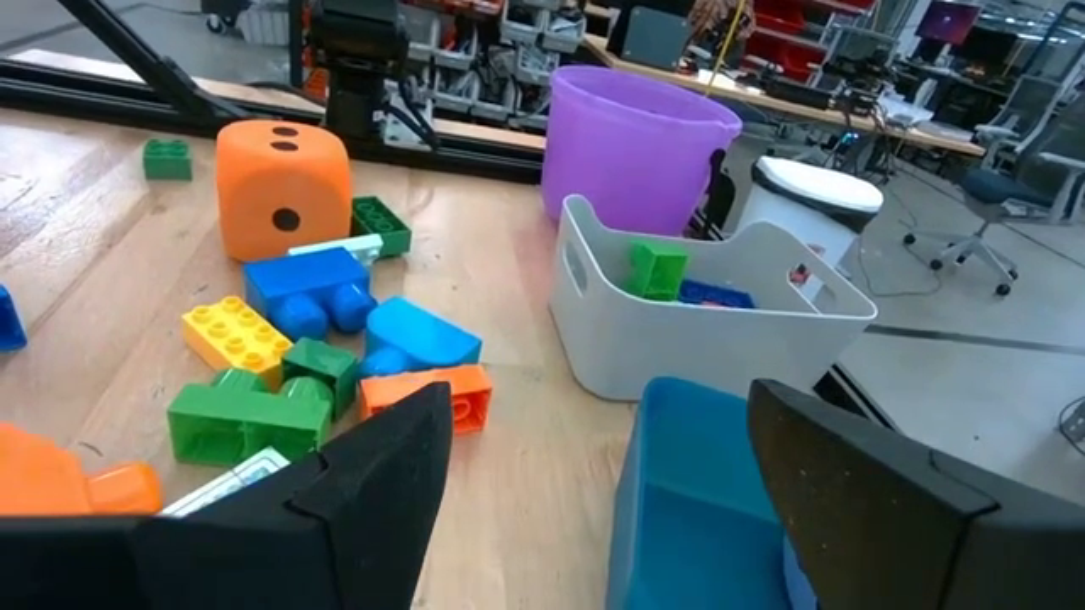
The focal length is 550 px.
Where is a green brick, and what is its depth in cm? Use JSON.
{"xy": [375, 219], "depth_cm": 42.3}
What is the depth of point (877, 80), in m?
2.755
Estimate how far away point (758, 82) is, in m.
2.351
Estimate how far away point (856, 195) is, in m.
1.853
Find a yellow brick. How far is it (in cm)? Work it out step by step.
Location: (231, 336)
Endpoints: (216, 369), (260, 317)
Apparent size = √((260 - 216)² + (369 - 317)²) = 68 px
Physical size ≈ 3.4 cm
Depth = focal length · physical size / apparent size = 550 · 3.4 / 68 = 27.5 cm
